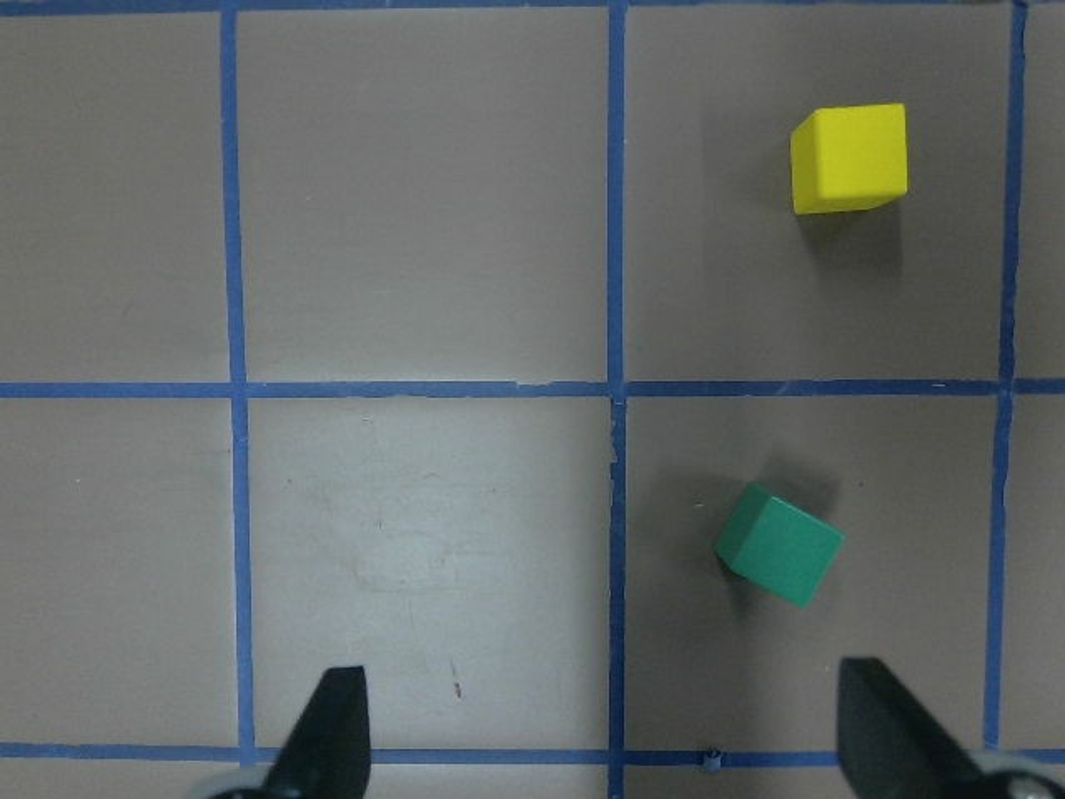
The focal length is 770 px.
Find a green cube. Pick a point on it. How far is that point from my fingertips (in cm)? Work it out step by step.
Where the fingertips would meet: at (596, 679), depth ≈ 16.0 cm
Green cube: at (774, 545), depth ≈ 43.6 cm
Ahead = object depth - fingertip depth = 43.6 - 16.0 = 27.6 cm
Right of the fingertips ≈ 12.2 cm
Down from the fingertips ≈ 2.3 cm
Straight-line distance = sqrt(ahead^2 + right^2 + down^2) = sqrt(27.6^2 + 12.2^2 + 2.3^2) = 30.3 cm
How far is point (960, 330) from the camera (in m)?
0.48
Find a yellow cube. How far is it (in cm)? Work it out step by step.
Position in the image: (849, 150)
Opposite edges: (792, 162), (906, 155)
Size in the image = sqrt((906 - 792)^2 + (162 - 155)^2) = 114 px
Actual size ≈ 6.2 cm
Depth = focal length * actual size / size in the image = 770 * 6.2 / 114 = 41.9 cm
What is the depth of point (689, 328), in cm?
48.1
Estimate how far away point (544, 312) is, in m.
0.48
